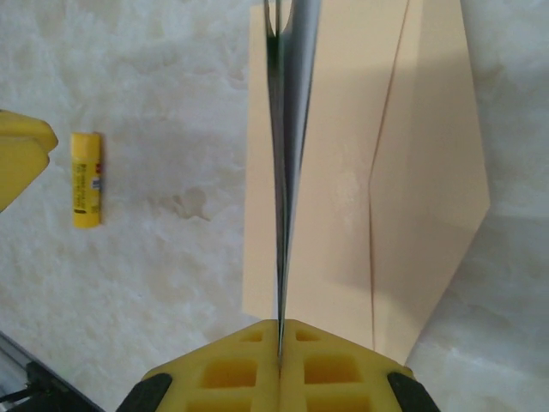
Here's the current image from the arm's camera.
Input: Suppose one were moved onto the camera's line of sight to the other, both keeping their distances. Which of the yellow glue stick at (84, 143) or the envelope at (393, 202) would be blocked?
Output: the yellow glue stick
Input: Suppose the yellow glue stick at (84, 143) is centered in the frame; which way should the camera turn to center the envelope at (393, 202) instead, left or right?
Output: right
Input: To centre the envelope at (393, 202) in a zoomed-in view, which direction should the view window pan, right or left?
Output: right
